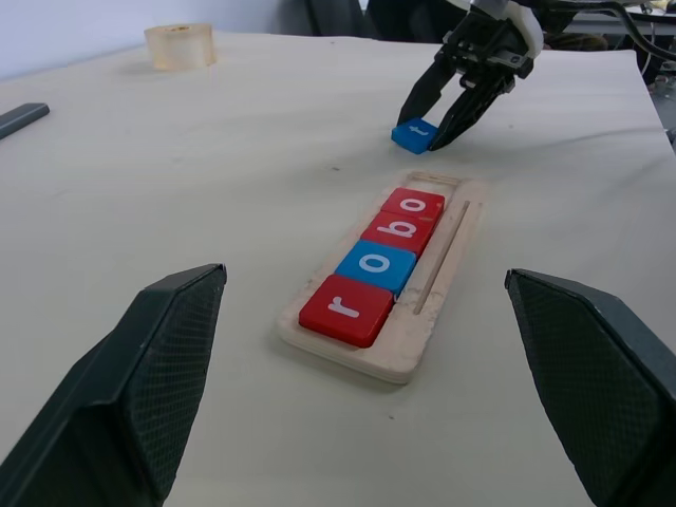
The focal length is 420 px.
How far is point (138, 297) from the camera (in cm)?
7.4
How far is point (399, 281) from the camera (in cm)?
19.9
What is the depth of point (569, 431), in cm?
7.5
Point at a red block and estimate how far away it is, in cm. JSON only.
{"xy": [349, 311], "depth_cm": 18.3}
